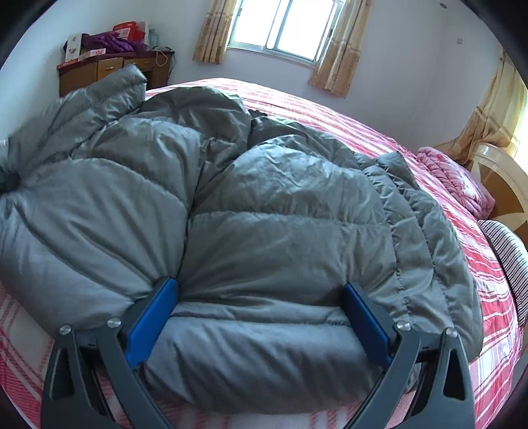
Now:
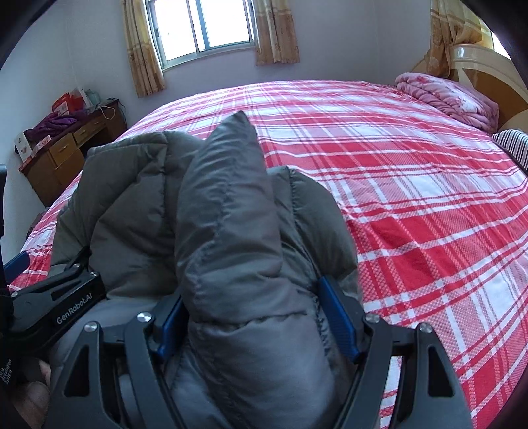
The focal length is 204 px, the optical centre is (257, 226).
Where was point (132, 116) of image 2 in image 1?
[178, 74]
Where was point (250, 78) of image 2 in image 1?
[298, 91]
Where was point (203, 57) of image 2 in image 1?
[267, 54]
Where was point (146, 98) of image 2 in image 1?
[200, 64]
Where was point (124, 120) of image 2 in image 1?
[168, 74]
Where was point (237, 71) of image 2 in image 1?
[289, 80]
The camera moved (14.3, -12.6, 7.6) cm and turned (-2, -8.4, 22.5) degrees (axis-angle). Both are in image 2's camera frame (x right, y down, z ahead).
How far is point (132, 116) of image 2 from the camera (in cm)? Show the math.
In image 1: (178, 74)
Lens distortion: too large to triangulate
Estimated depth ≈ 164.9 cm
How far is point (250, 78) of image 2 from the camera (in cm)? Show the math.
In image 1: (298, 91)
Lens distortion: too large to triangulate
Estimated depth ≈ 152.8 cm
